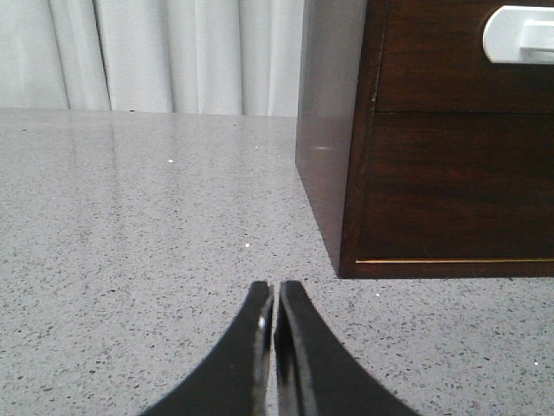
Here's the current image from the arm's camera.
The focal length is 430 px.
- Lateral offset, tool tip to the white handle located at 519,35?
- right 13.3 centimetres
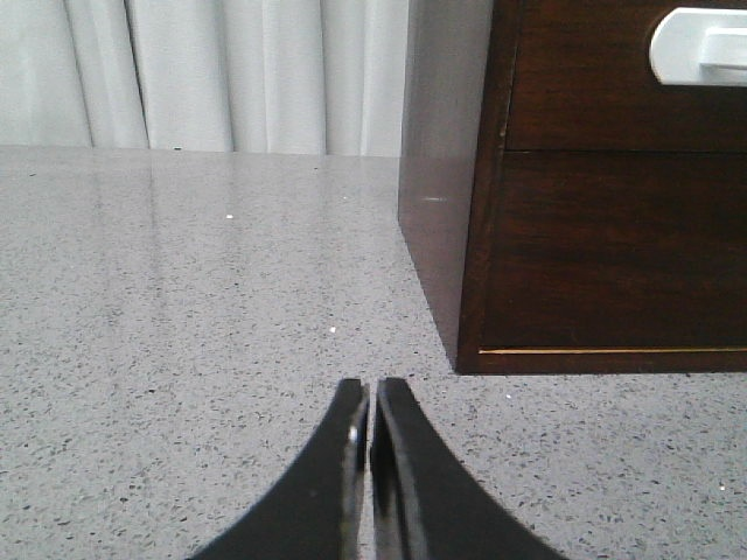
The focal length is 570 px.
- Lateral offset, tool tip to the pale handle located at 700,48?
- right 13.3 centimetres
